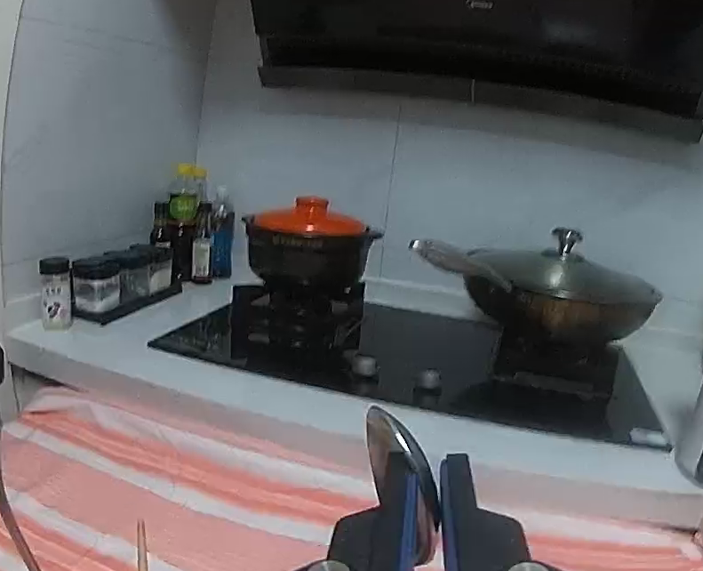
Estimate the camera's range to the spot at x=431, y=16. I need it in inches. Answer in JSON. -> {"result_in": 34.6}
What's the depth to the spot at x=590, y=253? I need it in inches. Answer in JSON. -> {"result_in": 40.4}
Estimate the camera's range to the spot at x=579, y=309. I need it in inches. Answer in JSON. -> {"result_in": 26.5}
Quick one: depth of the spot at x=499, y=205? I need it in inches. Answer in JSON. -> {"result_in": 42.0}
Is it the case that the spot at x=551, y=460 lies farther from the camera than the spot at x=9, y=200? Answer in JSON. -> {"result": false}
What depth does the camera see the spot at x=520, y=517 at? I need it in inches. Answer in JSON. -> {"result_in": 20.9}
